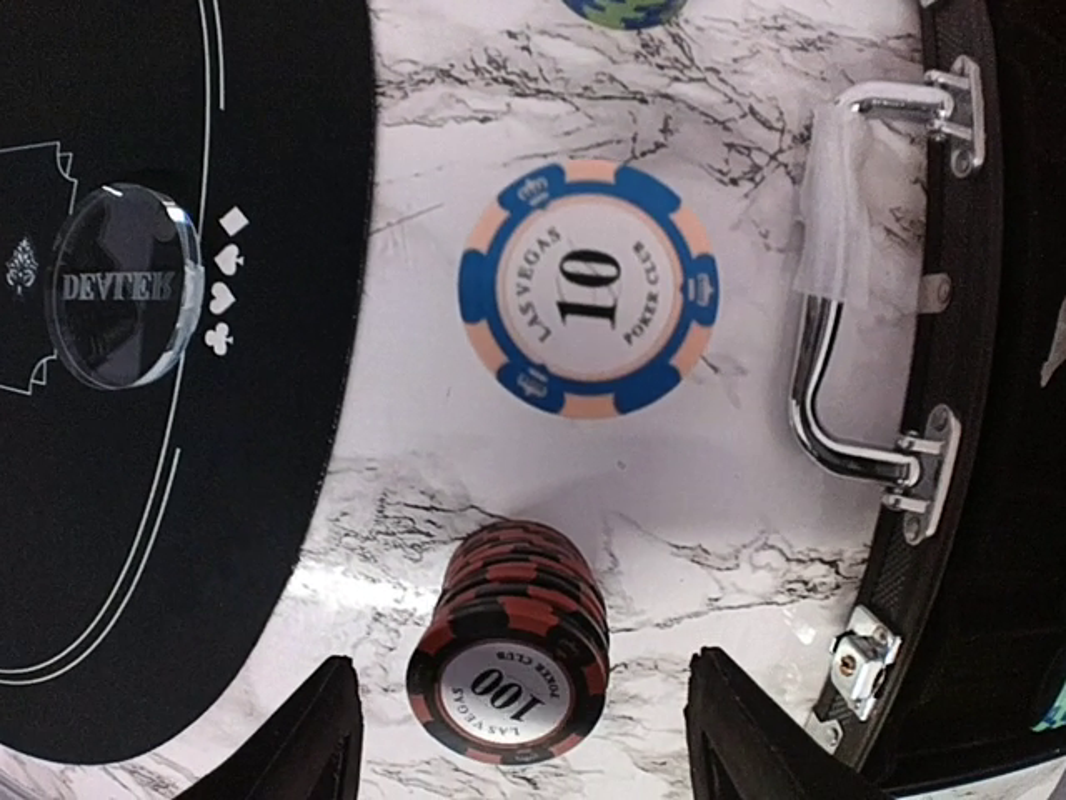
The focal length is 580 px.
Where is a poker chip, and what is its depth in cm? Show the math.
Pixel: (590, 292)
Edge pixels: (460, 289), (718, 289)
Apparent size = 718 - 460 = 258 px
Actual size ~ 3.9 cm
Depth = focal length * actual size / apparent size = 580 * 3.9 / 258 = 8.8 cm
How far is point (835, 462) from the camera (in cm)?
12.7
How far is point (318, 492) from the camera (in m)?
0.15
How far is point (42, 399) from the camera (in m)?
0.15
